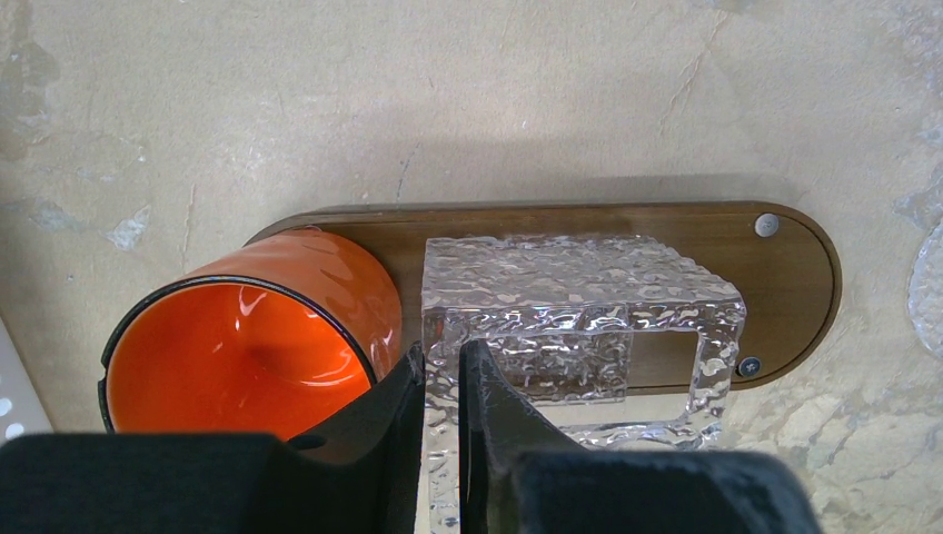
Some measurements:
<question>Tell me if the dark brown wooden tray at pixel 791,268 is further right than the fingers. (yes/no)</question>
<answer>yes</answer>
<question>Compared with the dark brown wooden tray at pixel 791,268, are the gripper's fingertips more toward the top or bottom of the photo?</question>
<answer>bottom</answer>
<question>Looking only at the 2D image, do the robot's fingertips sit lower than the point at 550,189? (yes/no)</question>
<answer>yes</answer>
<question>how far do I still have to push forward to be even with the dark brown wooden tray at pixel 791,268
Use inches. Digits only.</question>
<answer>3.1</answer>
